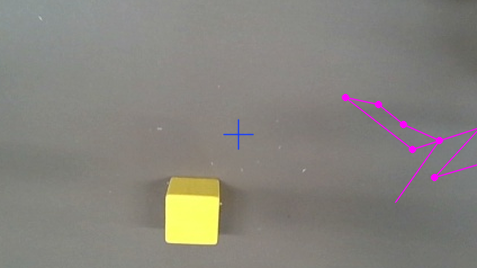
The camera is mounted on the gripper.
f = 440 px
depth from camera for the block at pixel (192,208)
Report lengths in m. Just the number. 0.402
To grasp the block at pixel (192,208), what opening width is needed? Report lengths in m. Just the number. 0.051
